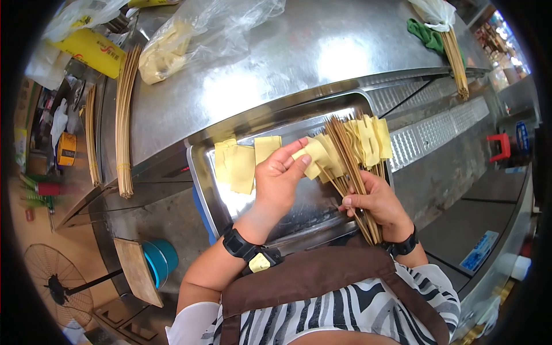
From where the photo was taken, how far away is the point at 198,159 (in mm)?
325

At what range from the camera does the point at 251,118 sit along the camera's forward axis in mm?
359

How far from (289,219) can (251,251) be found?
5.34 inches

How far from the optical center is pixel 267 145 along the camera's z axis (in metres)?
0.35

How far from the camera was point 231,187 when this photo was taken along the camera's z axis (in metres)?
0.34

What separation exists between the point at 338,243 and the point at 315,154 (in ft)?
0.59

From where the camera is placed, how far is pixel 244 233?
0.798 feet

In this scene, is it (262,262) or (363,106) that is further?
(363,106)

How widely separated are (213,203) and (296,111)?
0.26 meters

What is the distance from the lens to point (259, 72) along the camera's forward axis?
0.26 m

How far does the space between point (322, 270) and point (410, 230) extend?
18.9cm

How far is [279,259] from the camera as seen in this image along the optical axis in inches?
9.06

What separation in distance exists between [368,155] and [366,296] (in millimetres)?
240

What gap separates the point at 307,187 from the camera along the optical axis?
0.36 metres

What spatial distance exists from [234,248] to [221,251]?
0.03 metres

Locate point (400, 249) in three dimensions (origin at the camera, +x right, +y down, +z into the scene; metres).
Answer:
(0.233, 0.156, 0.248)

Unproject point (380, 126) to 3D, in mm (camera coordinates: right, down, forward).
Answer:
(205, -81, 302)

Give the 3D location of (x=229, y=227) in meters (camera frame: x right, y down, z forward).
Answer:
(-0.075, 0.094, 0.258)

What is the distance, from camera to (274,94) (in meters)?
0.26
